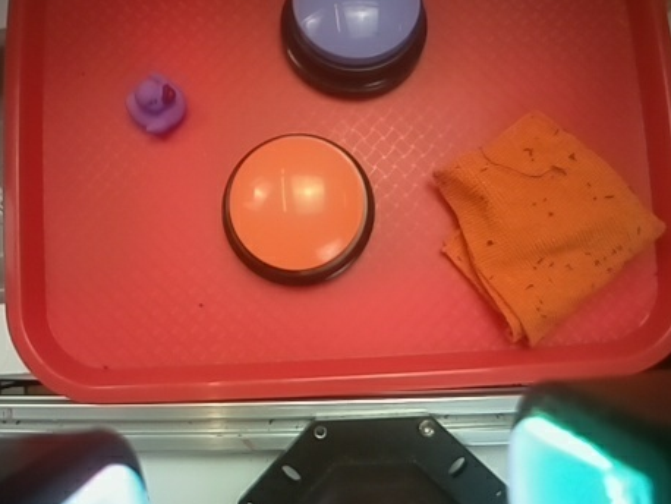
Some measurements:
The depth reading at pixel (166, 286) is 11.2 inches.
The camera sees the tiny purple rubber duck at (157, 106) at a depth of 10.9 inches.
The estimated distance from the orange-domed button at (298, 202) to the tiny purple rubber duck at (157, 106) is 4.0 inches.
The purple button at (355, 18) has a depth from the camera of 10.6 inches.
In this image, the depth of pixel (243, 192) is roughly 10.4 inches.
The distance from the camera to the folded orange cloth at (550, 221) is 10.6 inches.
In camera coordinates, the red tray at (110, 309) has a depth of 11.1 inches.
